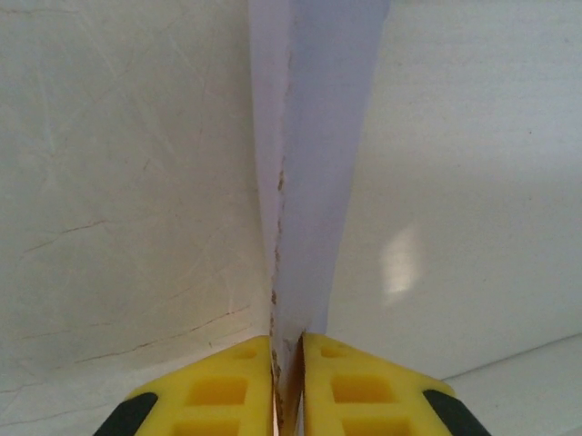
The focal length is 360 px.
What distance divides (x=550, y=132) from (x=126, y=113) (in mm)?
130

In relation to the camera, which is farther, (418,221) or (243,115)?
(418,221)

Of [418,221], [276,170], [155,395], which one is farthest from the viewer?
[418,221]

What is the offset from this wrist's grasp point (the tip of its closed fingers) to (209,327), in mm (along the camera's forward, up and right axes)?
(4, 6, -21)

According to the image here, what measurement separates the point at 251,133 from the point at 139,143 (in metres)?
0.025

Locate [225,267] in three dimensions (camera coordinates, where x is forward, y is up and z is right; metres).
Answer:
(0.093, -0.013, -0.016)

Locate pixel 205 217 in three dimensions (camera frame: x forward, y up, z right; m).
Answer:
(0.087, 0.000, -0.020)

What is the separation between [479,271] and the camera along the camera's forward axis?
12.9 centimetres

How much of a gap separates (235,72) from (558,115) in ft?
0.359

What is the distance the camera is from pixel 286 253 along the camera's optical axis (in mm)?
92

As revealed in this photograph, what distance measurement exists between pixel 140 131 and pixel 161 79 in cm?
1.2

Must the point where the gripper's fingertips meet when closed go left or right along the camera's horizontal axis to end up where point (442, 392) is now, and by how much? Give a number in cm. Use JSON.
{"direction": "right", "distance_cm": 2.7}

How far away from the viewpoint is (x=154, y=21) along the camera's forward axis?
0.070 meters

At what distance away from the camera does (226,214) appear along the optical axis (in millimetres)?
88

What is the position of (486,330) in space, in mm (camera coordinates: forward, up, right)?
(142, -45, 81)

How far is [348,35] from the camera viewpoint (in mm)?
82

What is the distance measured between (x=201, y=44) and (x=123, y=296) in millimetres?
60

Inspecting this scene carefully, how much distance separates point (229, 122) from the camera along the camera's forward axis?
81mm

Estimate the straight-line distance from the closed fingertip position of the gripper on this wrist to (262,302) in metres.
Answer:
0.016

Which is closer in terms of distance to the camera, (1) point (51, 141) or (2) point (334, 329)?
(1) point (51, 141)

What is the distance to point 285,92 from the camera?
0.081m

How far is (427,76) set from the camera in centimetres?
9.6

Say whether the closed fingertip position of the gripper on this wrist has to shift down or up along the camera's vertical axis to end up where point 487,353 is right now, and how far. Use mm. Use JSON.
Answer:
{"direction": "down", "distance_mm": 21}

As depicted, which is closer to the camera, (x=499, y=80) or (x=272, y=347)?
(x=272, y=347)

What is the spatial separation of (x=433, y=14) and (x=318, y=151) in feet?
0.153

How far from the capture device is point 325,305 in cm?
10.7

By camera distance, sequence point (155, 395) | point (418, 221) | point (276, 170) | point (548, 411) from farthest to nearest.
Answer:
point (548, 411)
point (418, 221)
point (276, 170)
point (155, 395)
